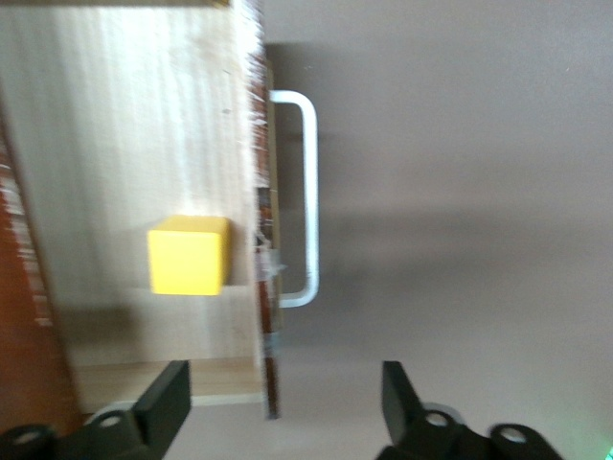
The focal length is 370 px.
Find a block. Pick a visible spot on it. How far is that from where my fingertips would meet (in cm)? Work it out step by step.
Where the fingertips would meet: at (286, 374), depth ≈ 16.4 cm
Block: at (189, 255), depth ≈ 27.1 cm
Ahead = object depth - fingertip depth = 27.1 - 16.4 = 10.7 cm
Right of the fingertips ≈ -7.8 cm
Down from the fingertips ≈ -4.7 cm
Total distance = sqrt(ahead^2 + right^2 + down^2) = sqrt(10.7^2 + (-7.8)^2 + (-4.7)^2) = 14.1 cm
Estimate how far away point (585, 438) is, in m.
0.541
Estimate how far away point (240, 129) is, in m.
0.292
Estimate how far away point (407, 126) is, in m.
0.409
